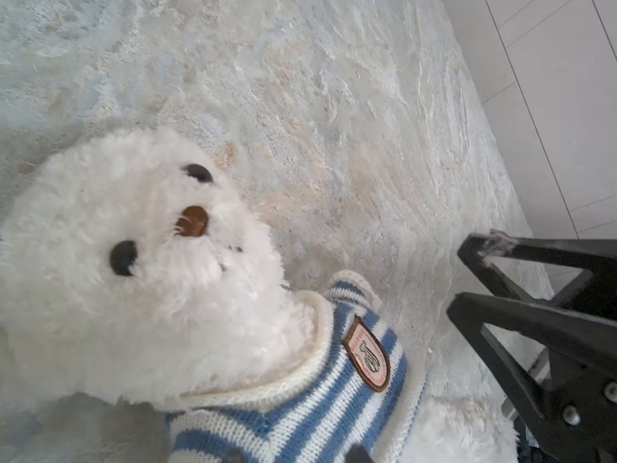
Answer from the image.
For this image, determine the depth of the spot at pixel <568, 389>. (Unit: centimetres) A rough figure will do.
15 centimetres
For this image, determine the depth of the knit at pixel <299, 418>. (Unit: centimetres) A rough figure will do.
14 centimetres
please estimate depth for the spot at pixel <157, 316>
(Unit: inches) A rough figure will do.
5 inches
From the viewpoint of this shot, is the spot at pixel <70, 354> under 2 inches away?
no
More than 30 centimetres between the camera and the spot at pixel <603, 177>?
yes
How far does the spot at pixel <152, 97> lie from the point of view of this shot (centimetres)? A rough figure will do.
25 centimetres
